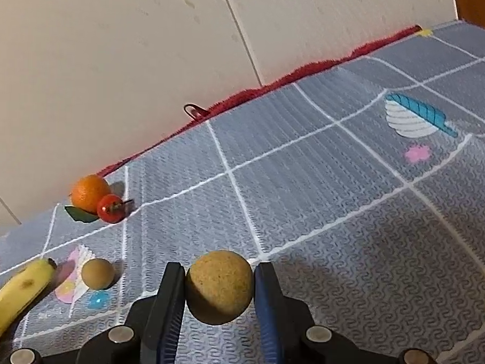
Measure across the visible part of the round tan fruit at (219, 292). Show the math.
Physical size ≈ 2.8 cm
Edges: (218, 250), (221, 325)
Apparent size = √((221 - 218)² + (325 - 250)²) = 75 px
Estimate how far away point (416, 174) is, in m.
0.20
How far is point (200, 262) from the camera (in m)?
0.12
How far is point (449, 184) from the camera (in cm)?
17.4
